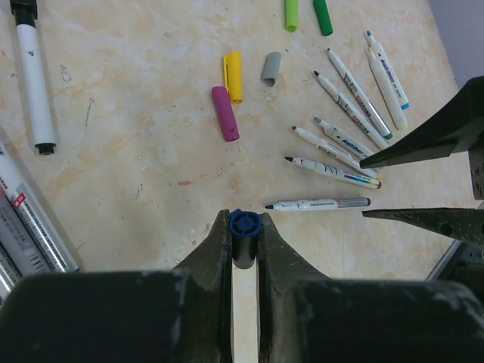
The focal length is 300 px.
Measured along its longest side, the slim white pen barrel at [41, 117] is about 6.6 cm.
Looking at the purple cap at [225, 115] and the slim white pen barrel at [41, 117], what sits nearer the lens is the slim white pen barrel.
